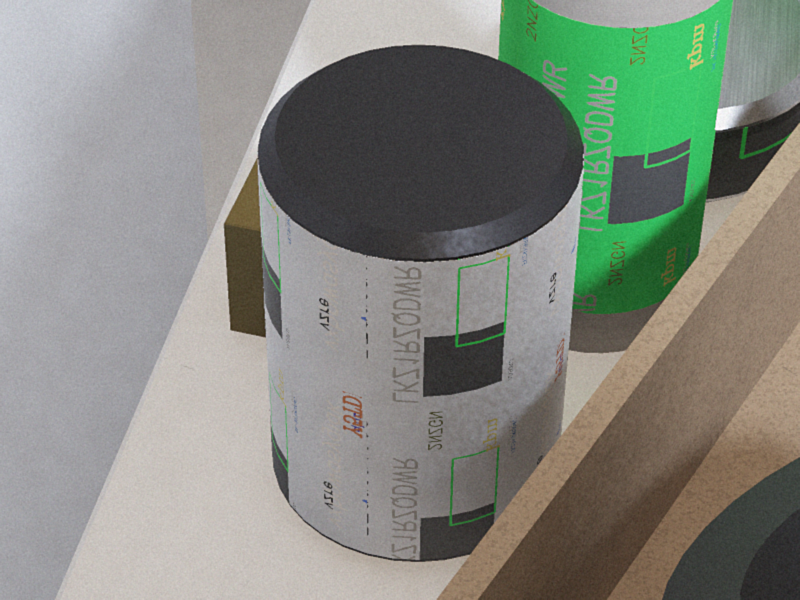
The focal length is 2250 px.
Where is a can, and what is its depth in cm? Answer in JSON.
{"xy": [416, 293], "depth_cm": 49.1}
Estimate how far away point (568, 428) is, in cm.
49.1
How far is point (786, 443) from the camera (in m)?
0.585
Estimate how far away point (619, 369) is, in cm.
50.4
